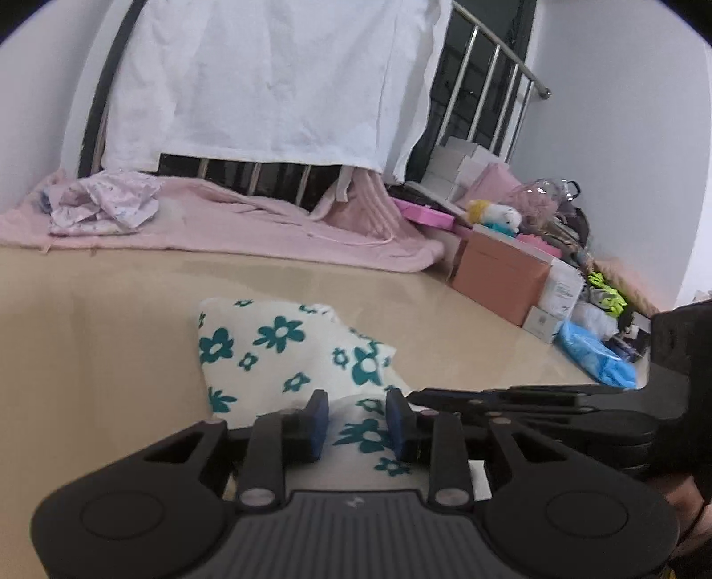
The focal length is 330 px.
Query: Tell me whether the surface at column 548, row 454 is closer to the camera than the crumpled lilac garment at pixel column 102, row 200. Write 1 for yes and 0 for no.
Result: 1
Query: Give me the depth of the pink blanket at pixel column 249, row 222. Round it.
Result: I'd say 59 cm.
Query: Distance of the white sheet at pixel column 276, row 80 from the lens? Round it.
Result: About 57 cm.
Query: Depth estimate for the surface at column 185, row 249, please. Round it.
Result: It's about 41 cm away.
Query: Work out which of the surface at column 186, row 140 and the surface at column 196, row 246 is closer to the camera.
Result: the surface at column 196, row 246
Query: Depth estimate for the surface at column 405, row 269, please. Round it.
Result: About 67 cm from the camera.
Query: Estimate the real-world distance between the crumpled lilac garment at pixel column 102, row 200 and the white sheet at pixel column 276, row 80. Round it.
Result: Roughly 48 cm.
